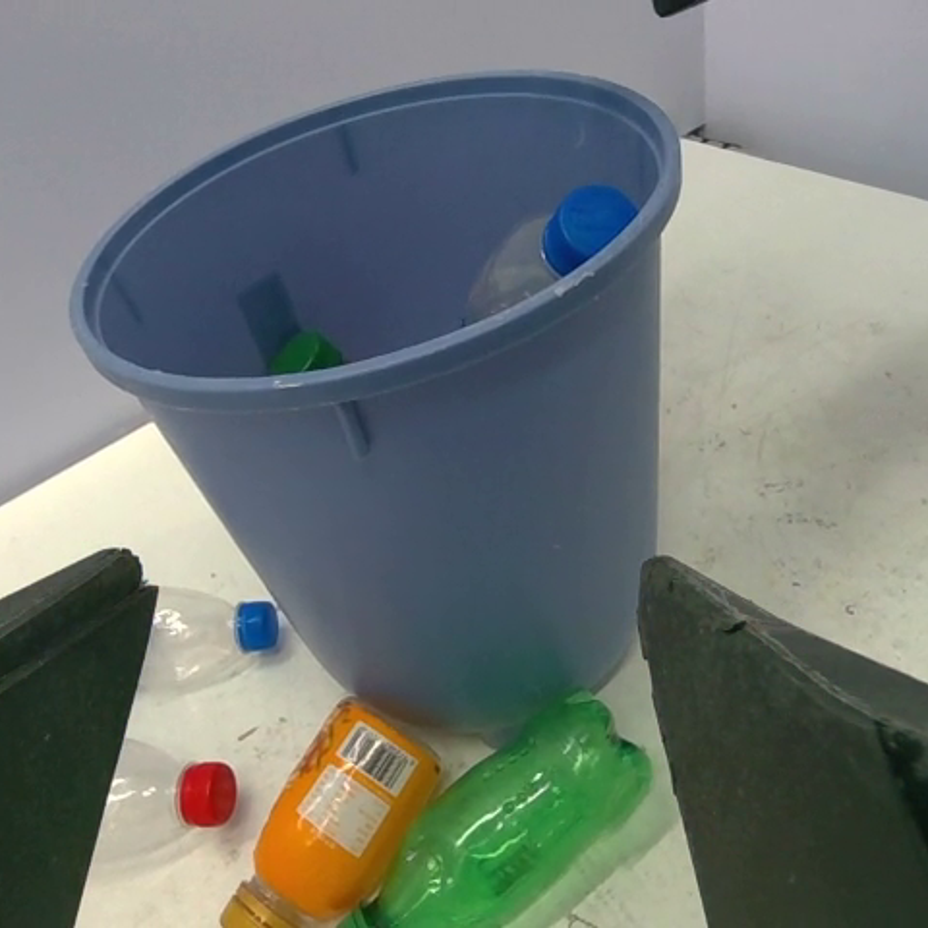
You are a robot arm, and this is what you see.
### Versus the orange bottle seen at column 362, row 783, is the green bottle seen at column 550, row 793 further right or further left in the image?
right

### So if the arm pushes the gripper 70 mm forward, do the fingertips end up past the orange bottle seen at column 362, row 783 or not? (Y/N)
Y

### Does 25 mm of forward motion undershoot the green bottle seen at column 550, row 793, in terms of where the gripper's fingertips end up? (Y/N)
Y

